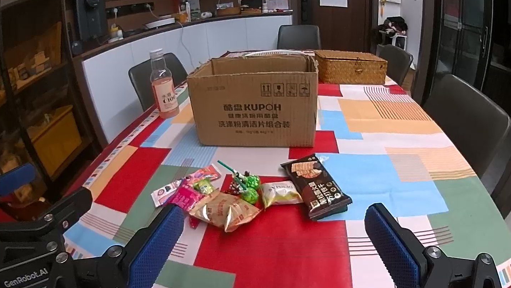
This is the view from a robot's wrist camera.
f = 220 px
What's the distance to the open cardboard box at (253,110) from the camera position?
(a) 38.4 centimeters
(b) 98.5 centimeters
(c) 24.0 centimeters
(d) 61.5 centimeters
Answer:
a
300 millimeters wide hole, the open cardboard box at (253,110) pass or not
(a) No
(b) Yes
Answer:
b
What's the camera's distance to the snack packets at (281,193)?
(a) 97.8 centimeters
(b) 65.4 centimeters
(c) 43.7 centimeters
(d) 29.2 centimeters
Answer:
d
